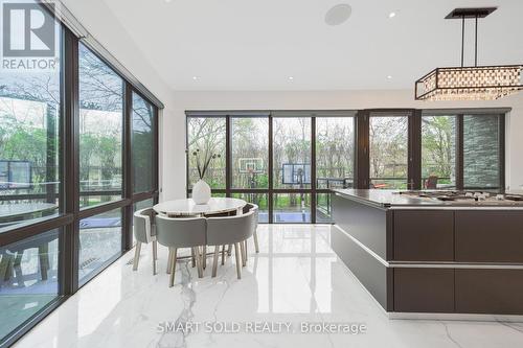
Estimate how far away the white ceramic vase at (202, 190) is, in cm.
340.4
